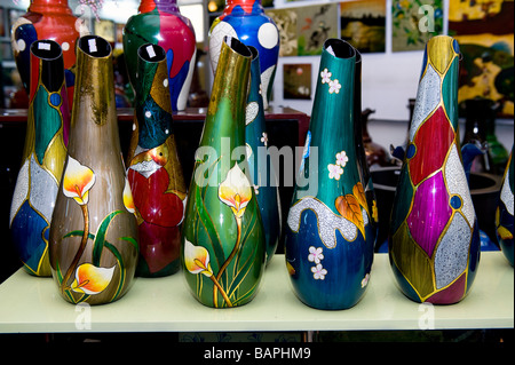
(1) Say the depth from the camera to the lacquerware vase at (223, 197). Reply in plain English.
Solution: From the look of it, the lacquerware vase at (223, 197) is 33.1 inches from the camera.
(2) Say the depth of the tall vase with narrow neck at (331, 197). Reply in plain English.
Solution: From the look of it, the tall vase with narrow neck at (331, 197) is 32.6 inches from the camera.
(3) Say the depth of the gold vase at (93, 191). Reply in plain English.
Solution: From the look of it, the gold vase at (93, 191) is 33.6 inches from the camera.
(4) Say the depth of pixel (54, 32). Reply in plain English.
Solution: From the look of it, pixel (54, 32) is 43.0 inches from the camera.
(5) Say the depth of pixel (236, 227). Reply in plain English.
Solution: From the look of it, pixel (236, 227) is 33.0 inches from the camera.
